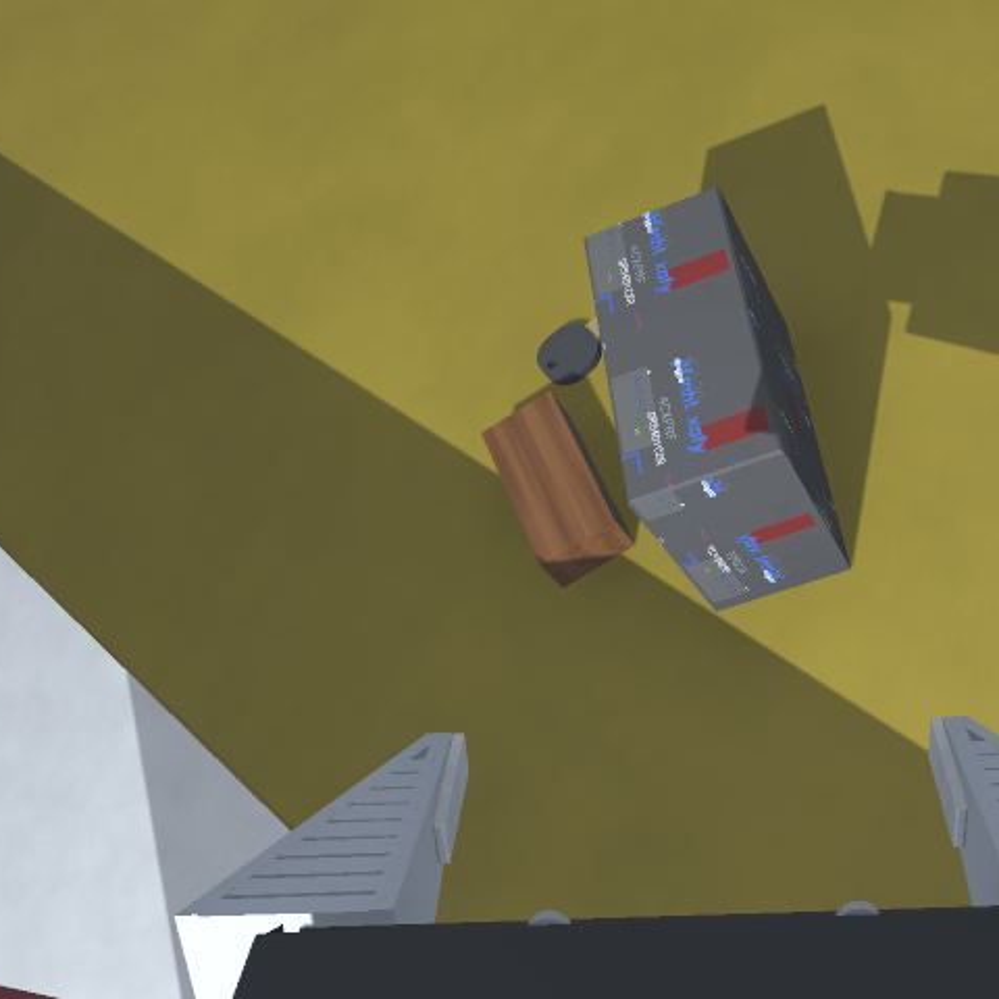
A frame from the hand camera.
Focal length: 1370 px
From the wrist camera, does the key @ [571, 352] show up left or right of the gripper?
Left
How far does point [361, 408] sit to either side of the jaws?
11.2 cm left
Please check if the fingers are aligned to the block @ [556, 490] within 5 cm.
No
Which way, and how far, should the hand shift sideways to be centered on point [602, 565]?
2.5 cm left
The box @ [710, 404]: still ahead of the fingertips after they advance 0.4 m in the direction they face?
No
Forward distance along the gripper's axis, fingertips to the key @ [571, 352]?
26.5 cm
